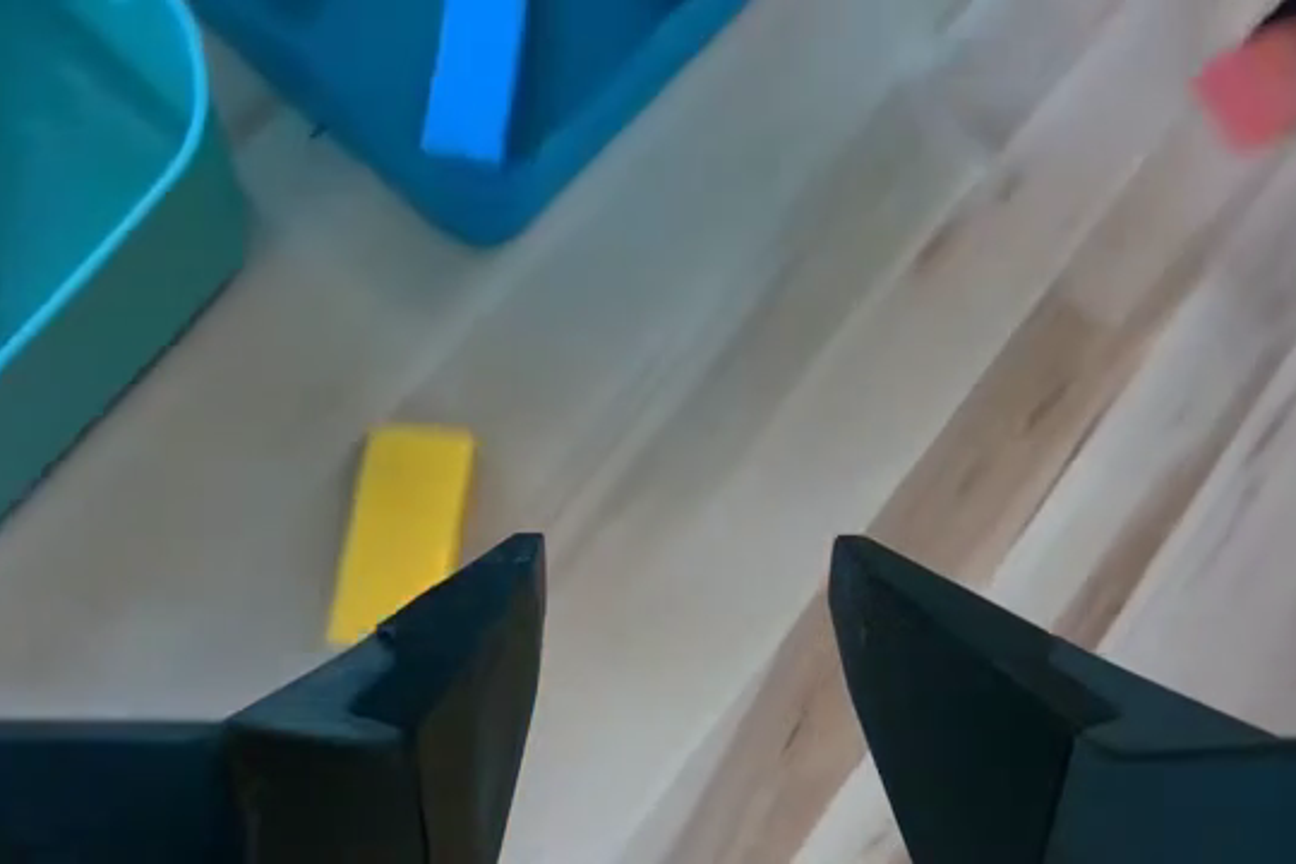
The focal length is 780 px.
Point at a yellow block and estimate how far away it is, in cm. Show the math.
Position in the image: (406, 529)
Edges: (346, 528), (462, 546)
Span in pixels = sqrt((462 - 346)^2 + (546 - 528)^2) = 117 px
True span: about 3.1 cm
Distance from the camera = focal length * true span / span in pixels = 780 * 3.1 / 117 = 20.7 cm
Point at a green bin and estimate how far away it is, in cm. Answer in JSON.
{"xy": [78, 315], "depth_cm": 15.3}
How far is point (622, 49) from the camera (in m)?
0.252
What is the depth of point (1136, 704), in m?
0.062
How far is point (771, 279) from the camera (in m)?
0.250
